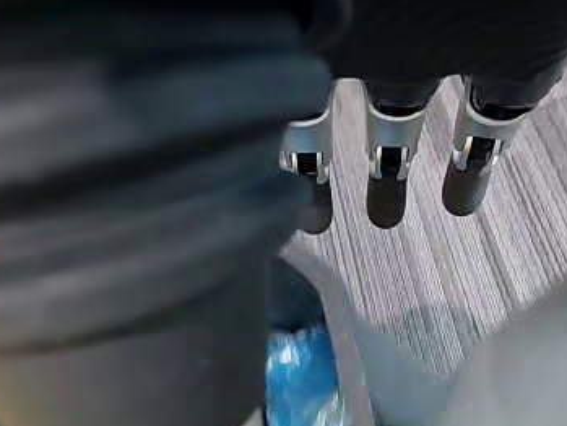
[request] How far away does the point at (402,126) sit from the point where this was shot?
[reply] It's about 14.1 cm away.
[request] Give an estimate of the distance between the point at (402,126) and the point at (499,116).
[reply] It comes to 2.7 cm.
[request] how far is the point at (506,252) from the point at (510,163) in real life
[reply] It's about 11.5 cm.
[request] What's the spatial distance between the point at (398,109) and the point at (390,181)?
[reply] ~3.5 cm
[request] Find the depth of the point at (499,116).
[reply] Estimated at 13.2 cm.
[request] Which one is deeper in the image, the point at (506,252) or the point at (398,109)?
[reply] The point at (506,252) is more distant.
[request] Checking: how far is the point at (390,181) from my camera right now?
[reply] 16.5 cm, roughly.
